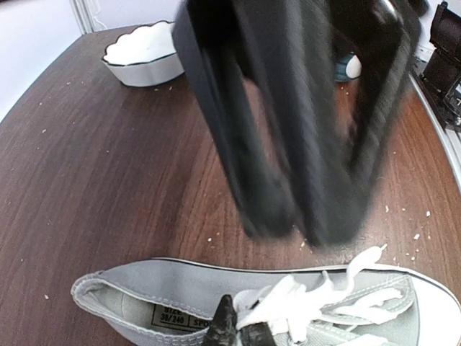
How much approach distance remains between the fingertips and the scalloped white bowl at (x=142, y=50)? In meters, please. approximately 0.302 m
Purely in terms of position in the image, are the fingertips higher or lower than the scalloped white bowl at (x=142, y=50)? lower
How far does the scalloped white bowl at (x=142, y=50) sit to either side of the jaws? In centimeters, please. left by 14.6 cm
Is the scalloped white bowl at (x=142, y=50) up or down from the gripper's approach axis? up
